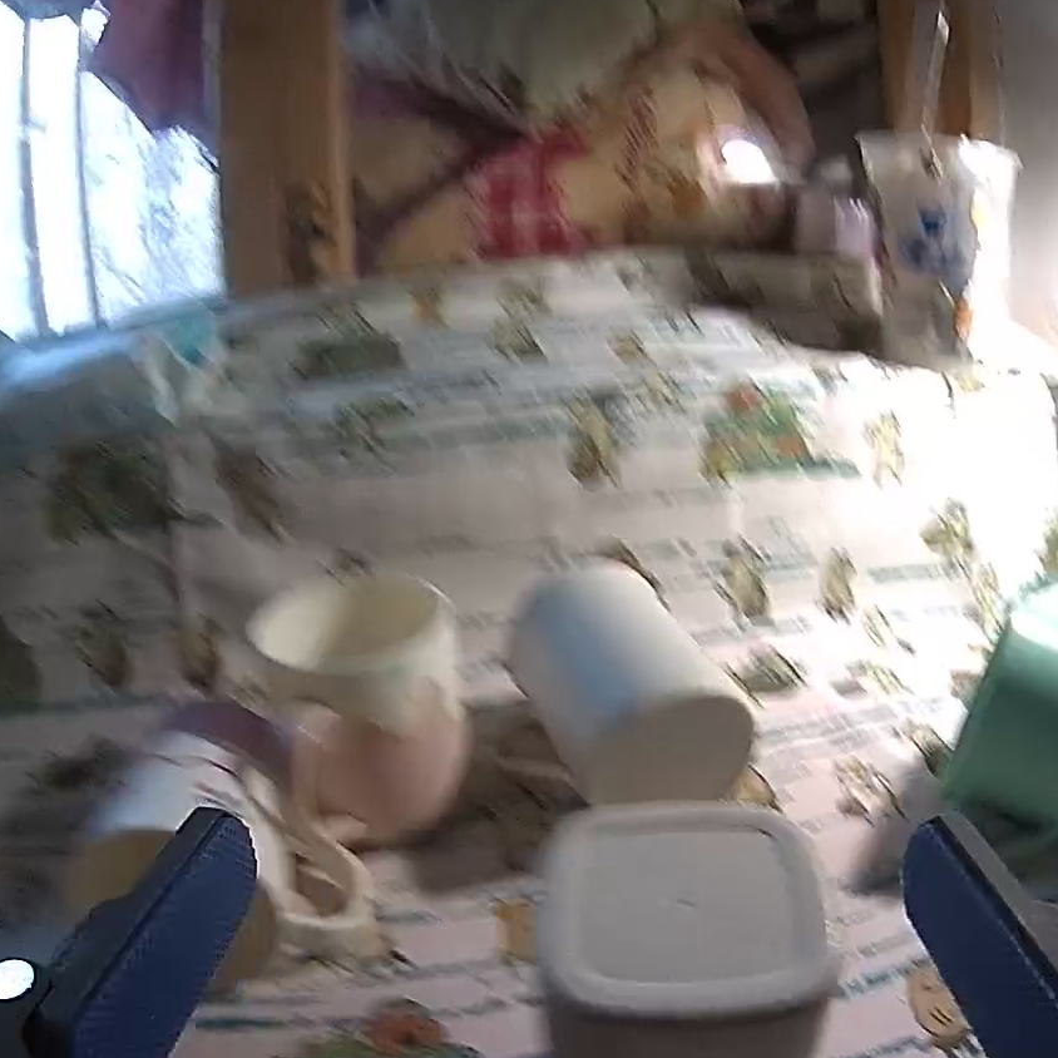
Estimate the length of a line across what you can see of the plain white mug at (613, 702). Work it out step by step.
Real size ≈ 7.1 cm
Edges: (550, 739), (701, 651)
Size in the image = sqrt((701 - 550)^2 + (739 - 651)^2) = 175 px
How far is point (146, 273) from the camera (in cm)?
144.5
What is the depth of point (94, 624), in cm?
39.0
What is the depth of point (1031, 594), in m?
0.502
